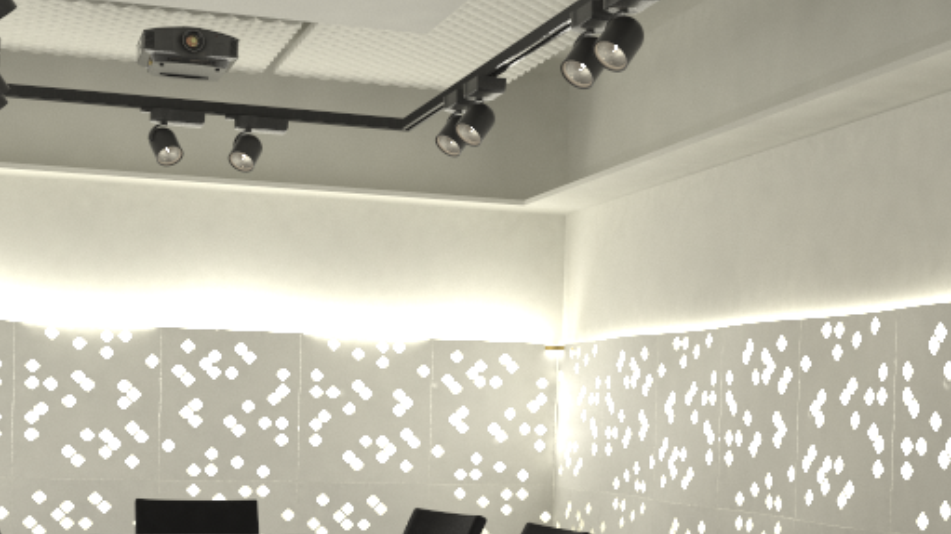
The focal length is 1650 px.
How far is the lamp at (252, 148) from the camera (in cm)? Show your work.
Endpoints: (235, 125), (289, 125)
True size: about 18.5 cm
Size in the image = 289 - 235 = 54 px
Distance = focal length * true size / size in the image = 1650 * 18.5 / 54 = 565.3 cm
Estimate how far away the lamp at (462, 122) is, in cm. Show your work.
Endpoints: (479, 101), (450, 157)
True size: about 19.7 cm
Size in the image = sqrt((479 - 450)^2 + (157 - 101)^2) = 63 px
Distance = focal length * true size / size in the image = 1650 * 19.7 / 63 = 516.0 cm
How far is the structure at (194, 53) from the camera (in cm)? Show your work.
Endpoints: (137, 49), (238, 56)
True size: about 35.9 cm
Size in the image = sqrt((238 - 137)^2 + (56 - 49)^2) = 101 px
Distance = focal length * true size / size in the image = 1650 * 35.9 / 101 = 586.5 cm
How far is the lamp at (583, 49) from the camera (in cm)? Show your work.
Endpoints: (596, 0), (576, 88)
True size: about 22.7 cm
Size in the image = sqrt((596 - 576)^2 + (88 - 0)^2) = 90 px
Distance = focal length * true size / size in the image = 1650 * 22.7 / 90 = 416.2 cm
